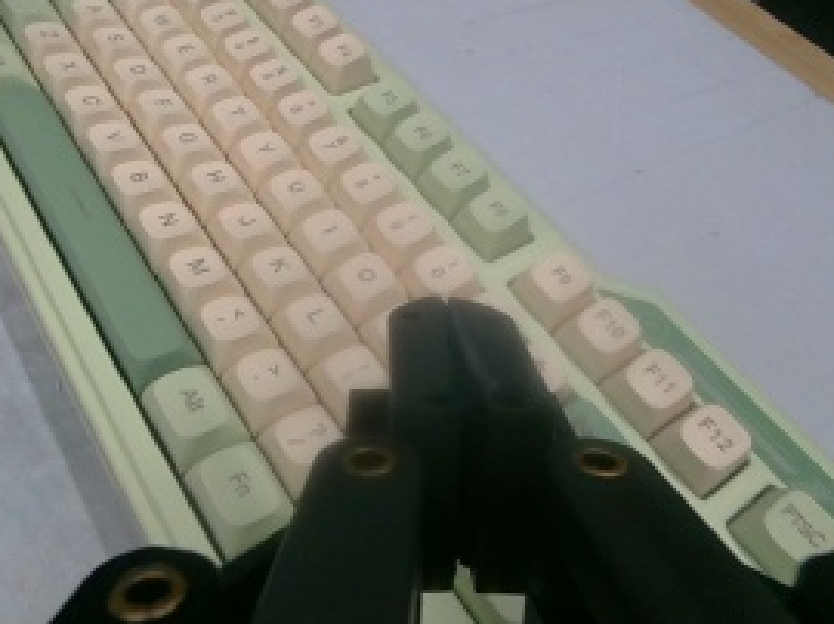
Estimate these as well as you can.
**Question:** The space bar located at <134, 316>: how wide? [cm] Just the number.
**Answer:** 1.8

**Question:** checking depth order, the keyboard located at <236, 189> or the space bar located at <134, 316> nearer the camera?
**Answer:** space bar

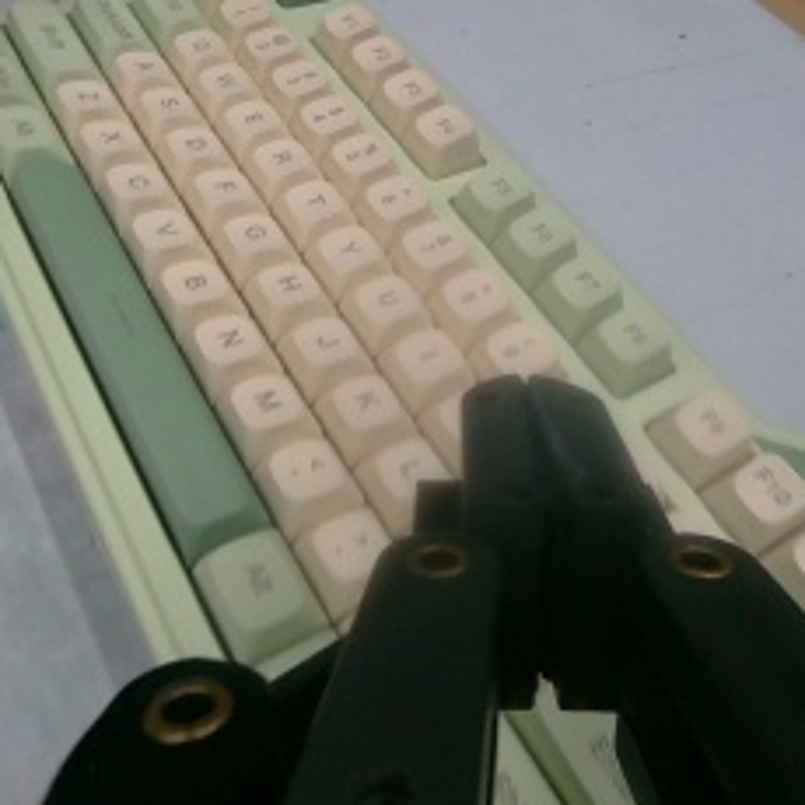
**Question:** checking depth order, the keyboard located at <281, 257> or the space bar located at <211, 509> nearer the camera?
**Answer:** space bar

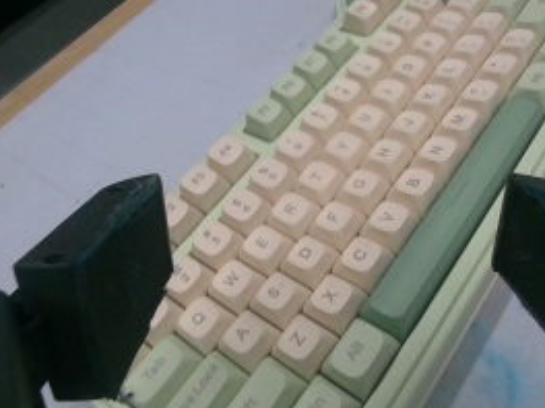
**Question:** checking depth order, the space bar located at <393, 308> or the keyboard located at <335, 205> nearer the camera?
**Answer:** space bar

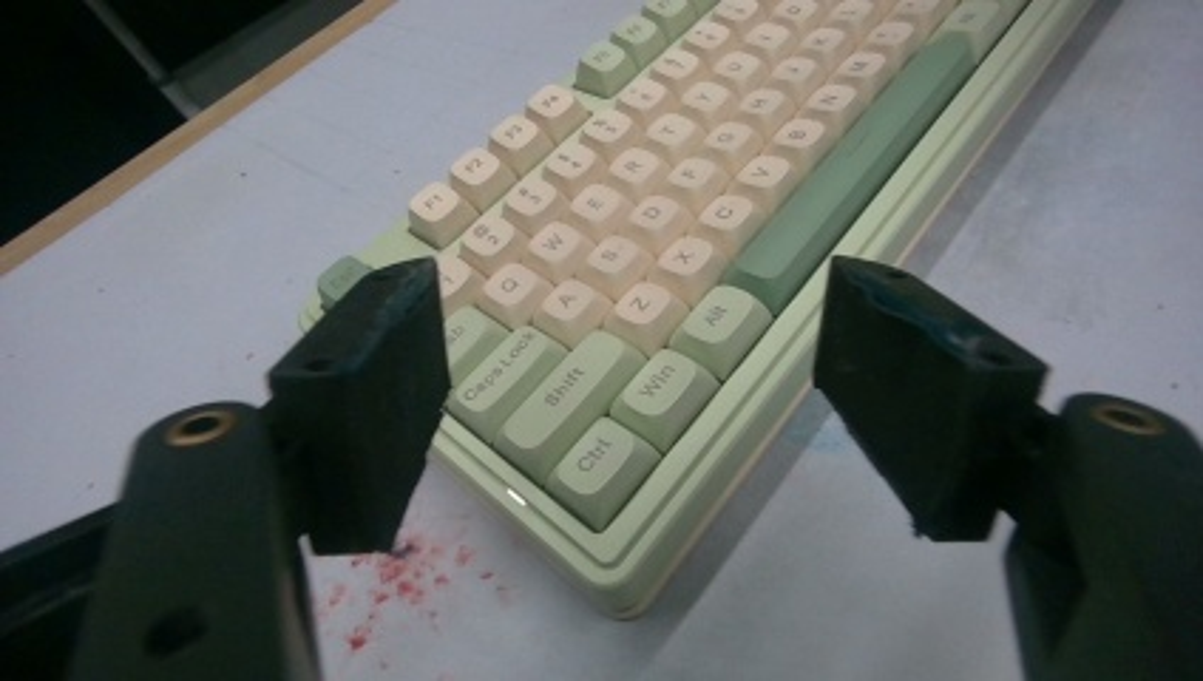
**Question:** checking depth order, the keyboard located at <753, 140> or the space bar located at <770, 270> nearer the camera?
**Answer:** space bar

